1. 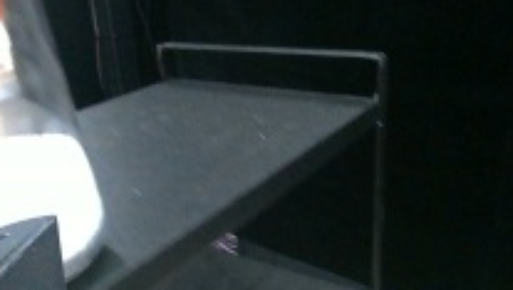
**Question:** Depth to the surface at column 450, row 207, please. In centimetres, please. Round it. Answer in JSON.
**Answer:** {"value_cm": 118}

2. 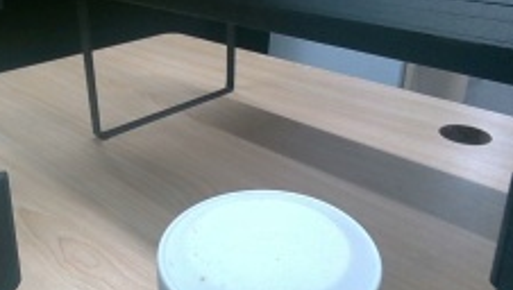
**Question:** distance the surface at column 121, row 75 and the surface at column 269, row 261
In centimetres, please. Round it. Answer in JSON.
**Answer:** {"value_cm": 67}

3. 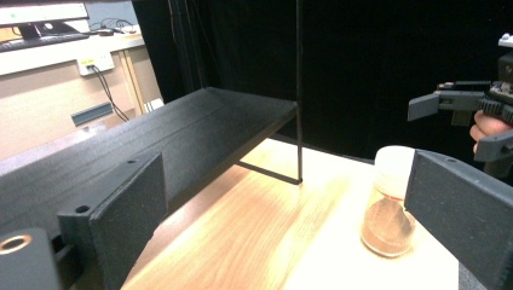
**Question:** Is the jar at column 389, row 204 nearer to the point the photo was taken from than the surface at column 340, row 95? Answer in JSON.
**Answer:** {"value": true}

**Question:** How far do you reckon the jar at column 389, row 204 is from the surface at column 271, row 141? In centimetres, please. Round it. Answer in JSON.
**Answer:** {"value_cm": 33}

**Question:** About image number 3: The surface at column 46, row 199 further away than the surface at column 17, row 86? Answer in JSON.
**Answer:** {"value": false}

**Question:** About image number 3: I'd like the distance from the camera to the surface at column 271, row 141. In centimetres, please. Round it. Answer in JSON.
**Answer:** {"value_cm": 59}

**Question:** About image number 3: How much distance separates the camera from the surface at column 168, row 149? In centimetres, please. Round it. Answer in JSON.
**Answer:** {"value_cm": 29}

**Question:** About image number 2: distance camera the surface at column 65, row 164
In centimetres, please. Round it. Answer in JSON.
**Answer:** {"value_cm": 48}

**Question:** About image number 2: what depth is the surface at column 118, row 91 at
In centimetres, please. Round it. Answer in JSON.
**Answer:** {"value_cm": 67}

